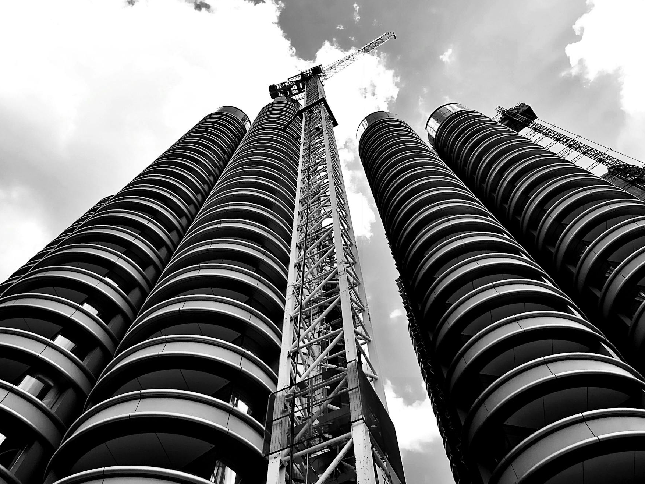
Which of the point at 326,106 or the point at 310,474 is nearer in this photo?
the point at 310,474

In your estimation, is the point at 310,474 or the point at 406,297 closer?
the point at 310,474

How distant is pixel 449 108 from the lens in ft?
226

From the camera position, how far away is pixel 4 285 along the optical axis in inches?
1322

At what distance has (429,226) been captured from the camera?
123 feet

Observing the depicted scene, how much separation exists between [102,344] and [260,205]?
1484cm

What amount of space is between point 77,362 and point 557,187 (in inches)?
1393

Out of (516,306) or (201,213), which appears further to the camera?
(201,213)

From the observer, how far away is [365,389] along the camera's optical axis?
14.2m

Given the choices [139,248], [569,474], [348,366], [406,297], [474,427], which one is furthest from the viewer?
[406,297]

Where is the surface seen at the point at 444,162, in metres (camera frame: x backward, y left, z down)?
(-66.13, -16.83, -11.02)

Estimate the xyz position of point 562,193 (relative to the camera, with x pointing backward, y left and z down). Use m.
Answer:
(-38.09, -19.00, -3.86)

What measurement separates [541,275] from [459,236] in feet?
20.1

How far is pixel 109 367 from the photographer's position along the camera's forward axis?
21.2 meters

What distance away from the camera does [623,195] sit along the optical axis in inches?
1370

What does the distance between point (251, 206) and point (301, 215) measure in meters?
6.15

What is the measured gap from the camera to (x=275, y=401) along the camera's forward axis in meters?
15.4

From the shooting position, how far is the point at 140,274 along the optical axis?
100 feet

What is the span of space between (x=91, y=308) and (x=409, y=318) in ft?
89.1

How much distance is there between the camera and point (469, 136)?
2262 inches

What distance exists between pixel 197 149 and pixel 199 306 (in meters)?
31.1

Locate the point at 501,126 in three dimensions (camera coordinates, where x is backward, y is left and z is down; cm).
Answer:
(-5705, -2123, -1369)

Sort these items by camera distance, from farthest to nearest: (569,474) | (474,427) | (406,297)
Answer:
(406,297) → (474,427) → (569,474)
